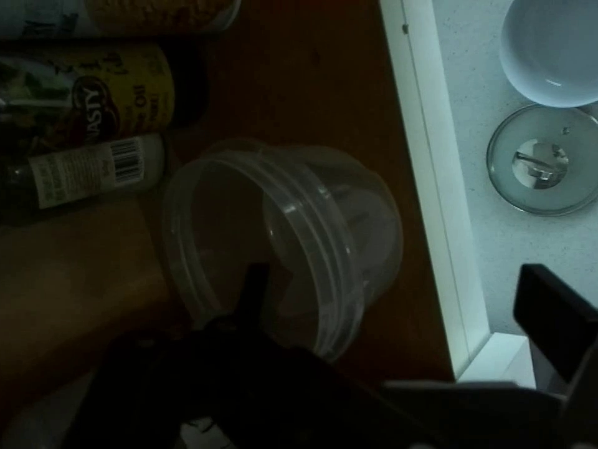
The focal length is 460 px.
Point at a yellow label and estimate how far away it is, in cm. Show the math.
Location: (88, 94)
Opposite edges: (2, 105), (172, 78)
Apparent size = √((172 − 2)² + (105 − 78)²) = 172 px
True size ≈ 9.1 cm
Distance = focal length × true size ÷ apparent size = 460 × 9.1 ÷ 172 = 24.3 cm
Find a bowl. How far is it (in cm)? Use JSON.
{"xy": [577, 42], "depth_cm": 60.5}
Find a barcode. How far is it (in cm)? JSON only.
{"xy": [126, 153], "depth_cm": 32.2}
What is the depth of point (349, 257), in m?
0.183
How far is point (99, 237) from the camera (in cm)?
38.4
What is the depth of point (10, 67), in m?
0.213
